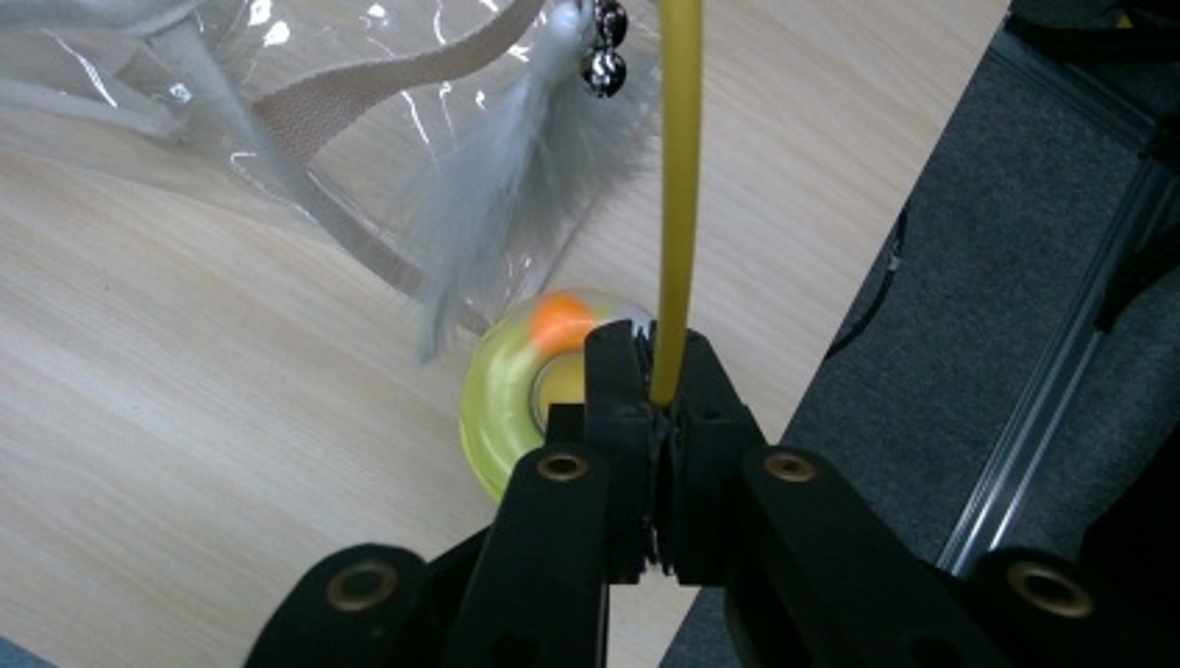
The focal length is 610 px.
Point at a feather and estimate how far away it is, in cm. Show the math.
Pixel: (552, 148)
Opposite edges: (457, 143), (561, 222)
Size in the image = √((561 − 457)² + (222 − 143)²) = 131 px
Actual size ≈ 7.0 cm
Depth = focal length × actual size / size in the image = 610 × 7.0 / 131 = 32.6 cm
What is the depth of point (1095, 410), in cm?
104.2
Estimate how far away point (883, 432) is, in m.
1.000
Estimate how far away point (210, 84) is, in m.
0.138
